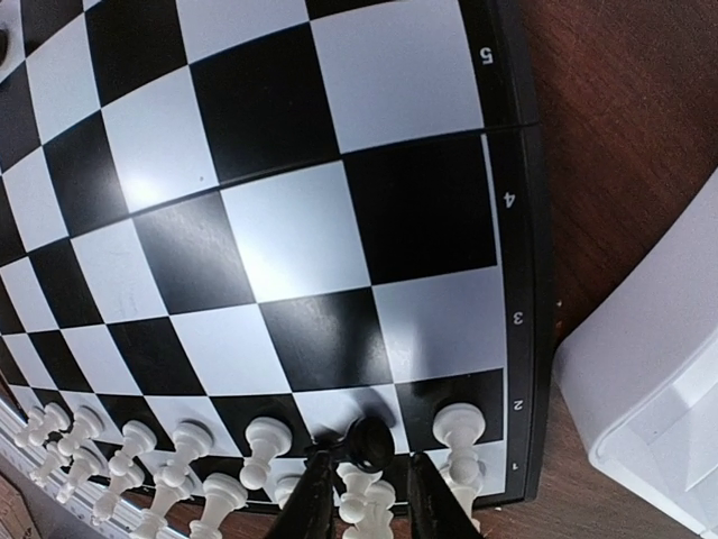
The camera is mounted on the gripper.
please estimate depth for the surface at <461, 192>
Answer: About 8.3 cm.
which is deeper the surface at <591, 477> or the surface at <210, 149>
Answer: The surface at <591, 477>.
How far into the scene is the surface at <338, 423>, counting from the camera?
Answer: About 11.4 cm.
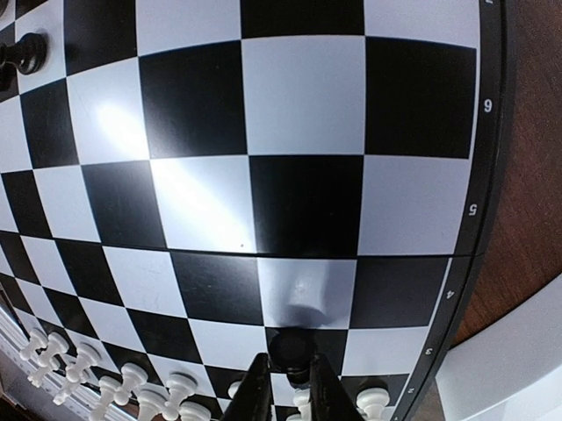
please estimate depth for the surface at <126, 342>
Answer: About 12.6 cm.
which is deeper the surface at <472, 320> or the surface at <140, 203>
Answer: The surface at <472, 320>.
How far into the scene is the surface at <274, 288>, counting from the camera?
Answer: About 9.8 cm.
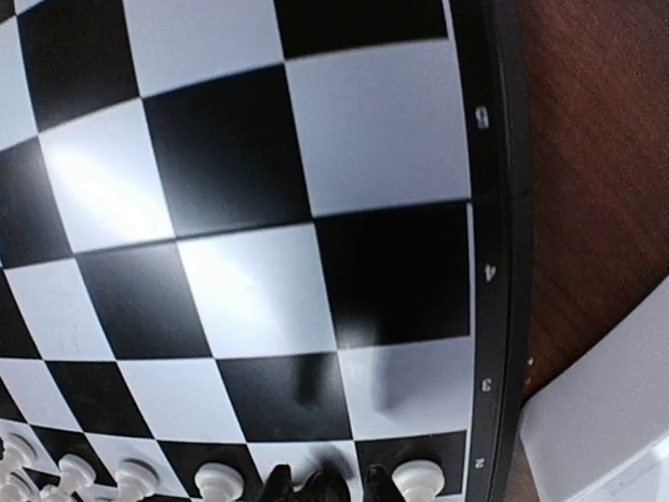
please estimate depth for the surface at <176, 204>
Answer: About 8.7 cm.
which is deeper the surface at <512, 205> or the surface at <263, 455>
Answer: The surface at <263, 455>.
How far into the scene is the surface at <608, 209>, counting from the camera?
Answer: About 9.6 cm.
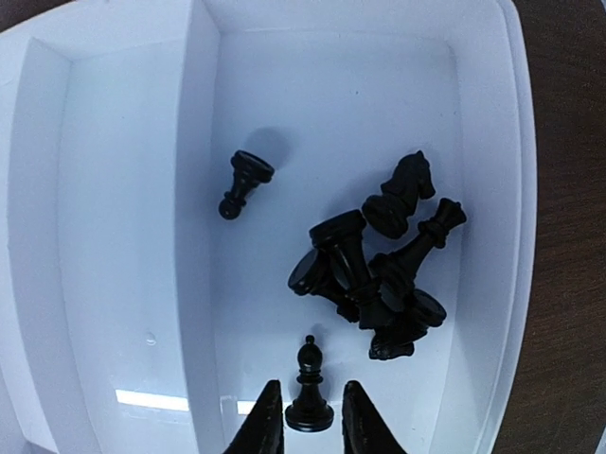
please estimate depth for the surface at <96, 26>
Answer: About 9.1 cm.
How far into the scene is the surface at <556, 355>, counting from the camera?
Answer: About 12.4 cm.
